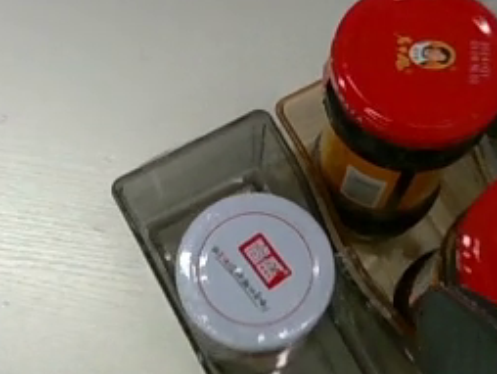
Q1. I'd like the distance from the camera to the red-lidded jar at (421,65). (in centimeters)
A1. 27.4

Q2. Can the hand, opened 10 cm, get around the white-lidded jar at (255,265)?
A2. Yes

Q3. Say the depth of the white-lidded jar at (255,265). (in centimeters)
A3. 29.2

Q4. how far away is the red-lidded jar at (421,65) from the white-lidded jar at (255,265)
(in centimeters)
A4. 9.5

